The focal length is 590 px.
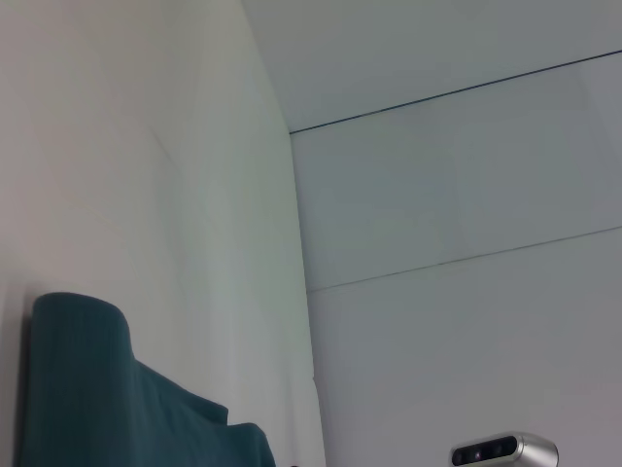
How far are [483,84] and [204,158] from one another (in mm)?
808

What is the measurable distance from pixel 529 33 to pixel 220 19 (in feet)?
2.063

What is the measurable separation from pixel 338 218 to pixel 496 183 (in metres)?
0.303

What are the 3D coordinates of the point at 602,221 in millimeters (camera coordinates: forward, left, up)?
(1033, -512, 28)

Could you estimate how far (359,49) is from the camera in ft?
3.712

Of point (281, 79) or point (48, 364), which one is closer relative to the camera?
point (48, 364)

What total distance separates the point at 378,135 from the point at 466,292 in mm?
392

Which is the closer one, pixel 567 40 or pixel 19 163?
pixel 19 163

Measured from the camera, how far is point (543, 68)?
1213 millimetres

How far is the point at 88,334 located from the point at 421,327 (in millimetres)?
812

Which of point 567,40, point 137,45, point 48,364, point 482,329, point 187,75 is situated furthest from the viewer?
point 567,40

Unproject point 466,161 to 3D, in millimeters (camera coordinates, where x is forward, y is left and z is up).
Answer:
(1157, -313, 147)

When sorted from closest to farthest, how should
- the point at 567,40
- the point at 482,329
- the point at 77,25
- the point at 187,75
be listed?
the point at 77,25
the point at 187,75
the point at 482,329
the point at 567,40

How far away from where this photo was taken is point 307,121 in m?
1.268

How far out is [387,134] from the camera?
1.233m

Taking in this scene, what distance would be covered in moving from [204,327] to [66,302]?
24.0 centimetres

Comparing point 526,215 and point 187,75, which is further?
point 526,215

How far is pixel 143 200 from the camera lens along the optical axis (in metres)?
0.435

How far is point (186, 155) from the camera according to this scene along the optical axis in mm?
558

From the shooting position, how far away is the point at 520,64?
1.201 meters

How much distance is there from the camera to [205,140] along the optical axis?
0.637m

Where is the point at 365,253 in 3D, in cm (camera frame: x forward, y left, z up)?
(111.4, -11.4, -3.0)

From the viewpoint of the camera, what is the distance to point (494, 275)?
1.032 meters
